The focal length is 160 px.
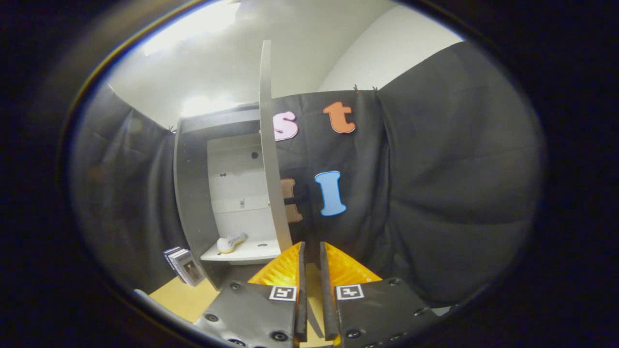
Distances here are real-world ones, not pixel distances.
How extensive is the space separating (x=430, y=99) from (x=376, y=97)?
47.1 centimetres

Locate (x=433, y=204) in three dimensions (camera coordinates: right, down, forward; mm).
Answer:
(584, 137, 608)

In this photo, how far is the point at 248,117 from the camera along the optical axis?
0.519m

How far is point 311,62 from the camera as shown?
4.712 feet

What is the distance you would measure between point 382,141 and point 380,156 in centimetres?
11.5

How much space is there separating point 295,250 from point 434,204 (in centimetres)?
76.8

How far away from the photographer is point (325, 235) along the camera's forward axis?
0.945 metres

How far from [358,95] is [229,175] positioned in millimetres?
1018

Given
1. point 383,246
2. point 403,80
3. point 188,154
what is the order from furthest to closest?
point 383,246
point 403,80
point 188,154

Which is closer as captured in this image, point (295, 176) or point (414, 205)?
point (414, 205)

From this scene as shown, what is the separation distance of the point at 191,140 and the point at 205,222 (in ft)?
1.373

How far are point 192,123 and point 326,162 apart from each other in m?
0.751

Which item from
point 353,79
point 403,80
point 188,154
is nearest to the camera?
point 188,154

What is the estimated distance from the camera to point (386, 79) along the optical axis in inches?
32.96

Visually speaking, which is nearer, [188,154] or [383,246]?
[188,154]

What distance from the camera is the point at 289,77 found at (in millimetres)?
1751

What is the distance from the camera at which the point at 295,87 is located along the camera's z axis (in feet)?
6.882

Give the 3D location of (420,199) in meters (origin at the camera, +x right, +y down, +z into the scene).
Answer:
(0.555, 0.117, 0.686)

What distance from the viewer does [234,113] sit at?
50.0cm

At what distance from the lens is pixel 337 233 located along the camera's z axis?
930 millimetres

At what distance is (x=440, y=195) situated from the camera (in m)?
0.564

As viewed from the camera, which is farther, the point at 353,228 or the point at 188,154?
the point at 353,228

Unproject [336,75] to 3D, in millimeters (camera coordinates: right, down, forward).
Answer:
(284, -1484, 1534)
